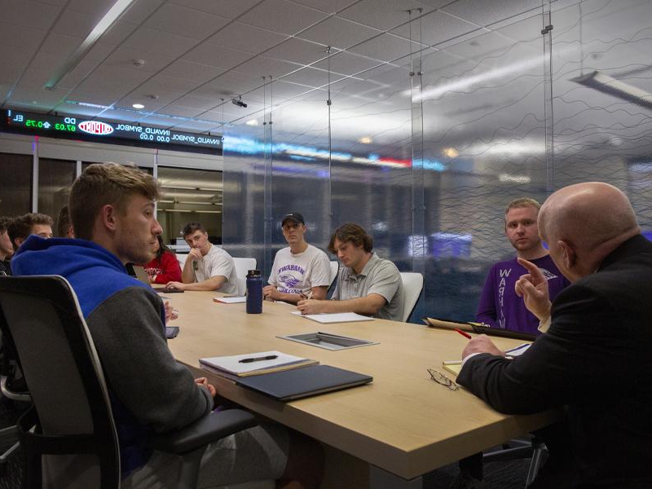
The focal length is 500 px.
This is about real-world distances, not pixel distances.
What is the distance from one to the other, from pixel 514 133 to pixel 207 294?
2674 mm

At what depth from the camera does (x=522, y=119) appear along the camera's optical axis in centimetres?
381

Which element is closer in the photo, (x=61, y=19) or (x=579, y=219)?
(x=579, y=219)

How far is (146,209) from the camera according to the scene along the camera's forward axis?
1.40m

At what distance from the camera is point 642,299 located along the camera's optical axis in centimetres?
102

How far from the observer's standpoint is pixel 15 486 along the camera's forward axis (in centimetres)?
233

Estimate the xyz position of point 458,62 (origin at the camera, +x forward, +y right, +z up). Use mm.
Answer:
(4255, 1111, 1529)

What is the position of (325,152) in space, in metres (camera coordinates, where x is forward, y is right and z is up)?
(5.73, -0.01, 1.04)

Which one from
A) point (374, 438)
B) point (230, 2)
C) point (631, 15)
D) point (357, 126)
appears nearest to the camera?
point (374, 438)

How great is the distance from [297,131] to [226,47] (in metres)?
1.45

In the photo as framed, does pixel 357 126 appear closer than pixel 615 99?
No

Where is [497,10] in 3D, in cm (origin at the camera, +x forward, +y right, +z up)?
(419, 141, 193)

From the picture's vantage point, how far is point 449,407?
1.13 metres

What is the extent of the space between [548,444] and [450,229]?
310cm

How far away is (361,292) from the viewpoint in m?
3.13

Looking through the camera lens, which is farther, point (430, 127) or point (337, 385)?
point (430, 127)

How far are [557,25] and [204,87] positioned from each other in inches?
164

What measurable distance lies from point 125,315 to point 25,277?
0.21 meters

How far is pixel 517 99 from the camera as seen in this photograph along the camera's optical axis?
385cm

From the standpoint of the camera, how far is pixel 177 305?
3.23 m

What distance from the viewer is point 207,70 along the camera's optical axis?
5680 mm

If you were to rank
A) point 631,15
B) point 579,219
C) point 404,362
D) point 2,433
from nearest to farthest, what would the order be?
point 579,219 < point 404,362 < point 2,433 < point 631,15

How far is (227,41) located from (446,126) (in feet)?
7.46
